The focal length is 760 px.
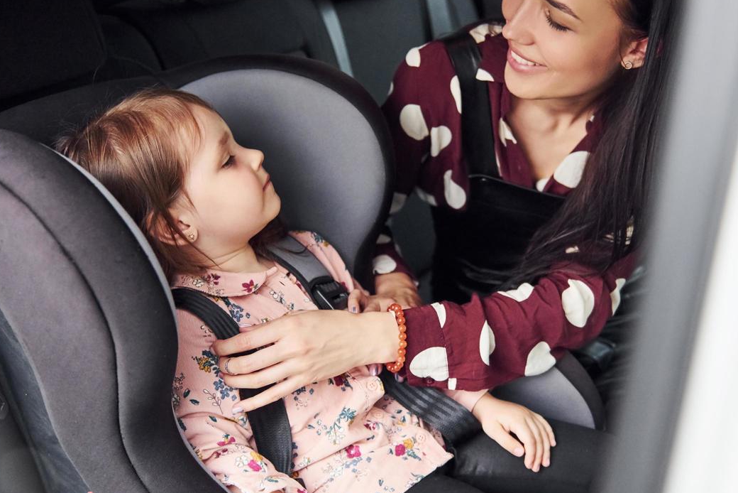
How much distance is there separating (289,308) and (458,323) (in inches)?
9.5

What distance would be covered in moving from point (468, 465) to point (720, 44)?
80 cm

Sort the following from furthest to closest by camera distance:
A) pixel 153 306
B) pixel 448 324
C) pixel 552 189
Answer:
pixel 552 189 → pixel 448 324 → pixel 153 306

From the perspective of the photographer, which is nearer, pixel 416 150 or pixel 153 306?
pixel 153 306

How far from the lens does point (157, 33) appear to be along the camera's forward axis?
1.68m

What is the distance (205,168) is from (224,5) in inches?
39.6

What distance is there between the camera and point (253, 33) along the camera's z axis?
75.7 inches

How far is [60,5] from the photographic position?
114cm

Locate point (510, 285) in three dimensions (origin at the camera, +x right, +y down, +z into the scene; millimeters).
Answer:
(231, 63, 1220)

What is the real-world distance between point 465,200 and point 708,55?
916mm

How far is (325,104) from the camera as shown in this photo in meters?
1.11

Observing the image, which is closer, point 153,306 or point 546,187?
point 153,306

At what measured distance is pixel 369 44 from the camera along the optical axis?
7.51 feet

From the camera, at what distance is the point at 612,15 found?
1.05m

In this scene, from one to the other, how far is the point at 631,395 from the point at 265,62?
2.56 feet

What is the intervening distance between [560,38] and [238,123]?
48 centimetres

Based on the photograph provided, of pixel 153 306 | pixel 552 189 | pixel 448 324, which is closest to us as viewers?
pixel 153 306

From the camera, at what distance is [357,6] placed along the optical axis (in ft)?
7.46

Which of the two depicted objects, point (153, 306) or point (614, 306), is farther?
point (614, 306)

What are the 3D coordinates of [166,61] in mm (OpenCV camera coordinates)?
(-436, -399, 1671)

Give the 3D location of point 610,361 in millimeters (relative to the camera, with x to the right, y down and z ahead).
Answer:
(493, 235, 1514)

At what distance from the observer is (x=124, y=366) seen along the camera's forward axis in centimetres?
75

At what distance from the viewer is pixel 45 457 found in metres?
1.05
